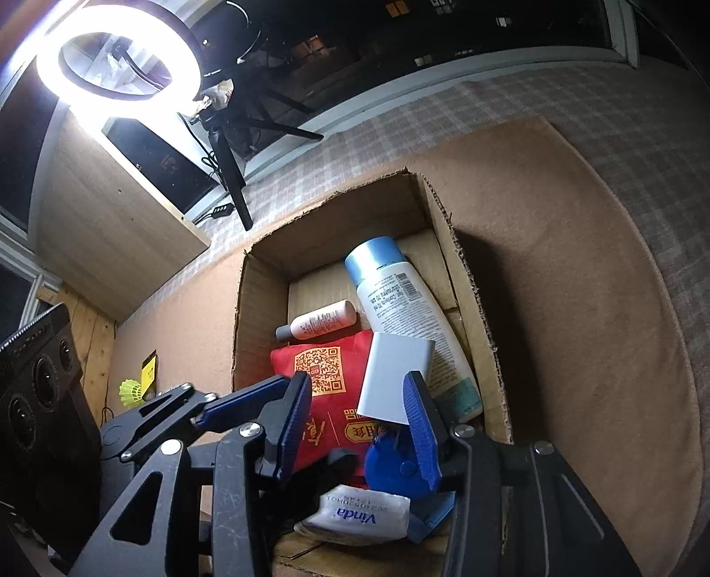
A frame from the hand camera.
Query: Taking 3.9 in as the threshold, is the cardboard box located at (260, 306) beyond it from the camera? (yes/no)
Result: Yes.
Query: Does the camera see the small pink bottle located at (320, 324) at a greater distance than the tripod located at (226, 159)? (yes/no)
Result: No.
Query: please estimate depth for the brown mat located at (577, 266)
(Unit: inches)
Result: Around 5.8 in.
Query: How far away from the viewer does the yellow shuttlecock located at (131, 393) sit, in inches?
Result: Around 13.4 in.
Query: Tell me: the blue cap located at (375, 258) or the white rectangular block located at (395, 377), which is nearer the camera?
Result: The white rectangular block.
